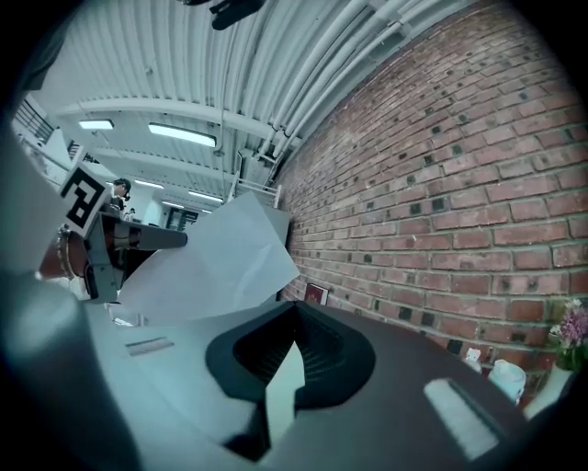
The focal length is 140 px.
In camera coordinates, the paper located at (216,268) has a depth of 0.19 metres.
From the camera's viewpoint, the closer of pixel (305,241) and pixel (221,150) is pixel (305,241).
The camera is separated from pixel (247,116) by 1.53 metres.
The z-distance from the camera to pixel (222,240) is 0.20 metres.
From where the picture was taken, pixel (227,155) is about 2.39 metres away.
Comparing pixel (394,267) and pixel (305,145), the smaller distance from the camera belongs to pixel (394,267).
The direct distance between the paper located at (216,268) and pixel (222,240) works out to 0.04 metres.
